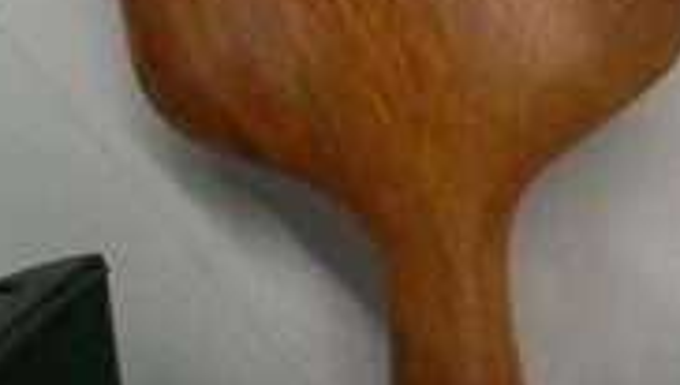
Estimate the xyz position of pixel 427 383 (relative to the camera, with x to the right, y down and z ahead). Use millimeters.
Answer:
(11, 23, 96)

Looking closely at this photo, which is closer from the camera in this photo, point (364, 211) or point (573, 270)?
point (364, 211)

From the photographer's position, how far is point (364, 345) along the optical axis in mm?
136

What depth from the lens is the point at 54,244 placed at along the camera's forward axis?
0.488 ft

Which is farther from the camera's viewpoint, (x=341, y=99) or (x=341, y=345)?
(x=341, y=345)

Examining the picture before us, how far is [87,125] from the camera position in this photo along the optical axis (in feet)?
0.502

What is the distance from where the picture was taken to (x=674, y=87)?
0.137 metres

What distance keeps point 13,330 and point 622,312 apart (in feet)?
0.306

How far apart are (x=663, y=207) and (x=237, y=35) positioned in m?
0.076

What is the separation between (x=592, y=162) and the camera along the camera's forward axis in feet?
0.448

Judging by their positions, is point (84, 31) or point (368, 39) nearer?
point (368, 39)

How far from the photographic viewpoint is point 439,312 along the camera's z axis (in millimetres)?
102

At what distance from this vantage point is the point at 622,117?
13.8 cm

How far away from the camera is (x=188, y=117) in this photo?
0.112 m

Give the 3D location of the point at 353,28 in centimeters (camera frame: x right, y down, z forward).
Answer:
(0.2, -2.1, 10.4)

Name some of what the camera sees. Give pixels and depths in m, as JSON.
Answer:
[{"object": "brush", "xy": [439, 76], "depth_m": 0.102}]

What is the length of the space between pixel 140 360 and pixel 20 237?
3.1cm

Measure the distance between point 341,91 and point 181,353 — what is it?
0.198ft
